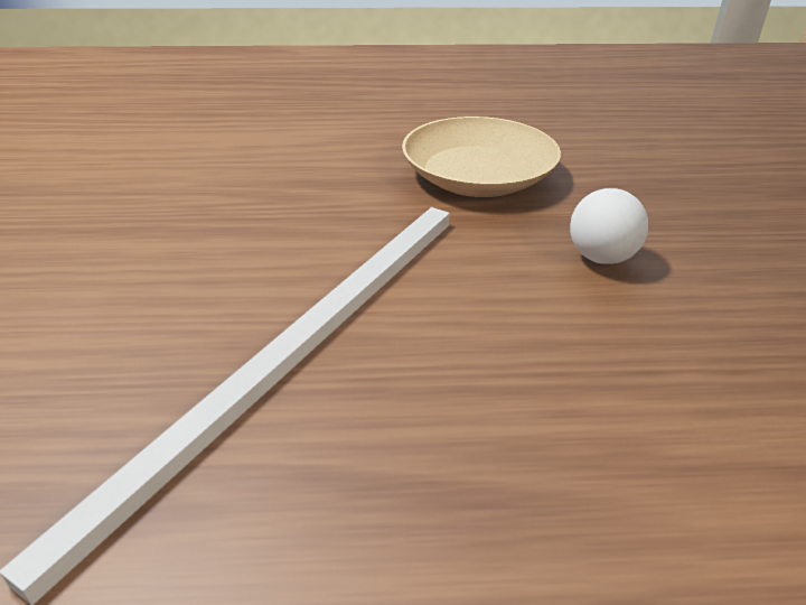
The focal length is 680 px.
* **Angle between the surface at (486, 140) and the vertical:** 51 deg
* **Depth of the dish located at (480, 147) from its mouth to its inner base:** 17 millimetres
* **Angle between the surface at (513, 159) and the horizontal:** 1 deg
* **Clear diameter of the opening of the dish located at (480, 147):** 106 millimetres
